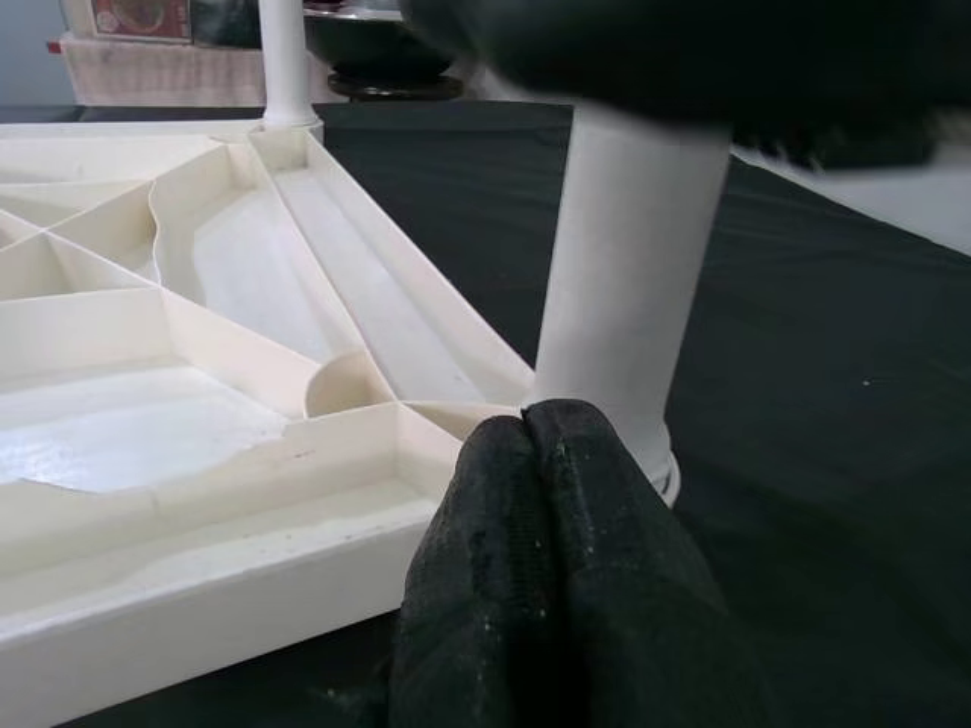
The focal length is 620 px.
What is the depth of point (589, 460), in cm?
7.3
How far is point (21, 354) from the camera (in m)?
0.232
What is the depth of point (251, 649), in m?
0.150
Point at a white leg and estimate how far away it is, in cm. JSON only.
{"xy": [642, 188], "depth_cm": 14.3}
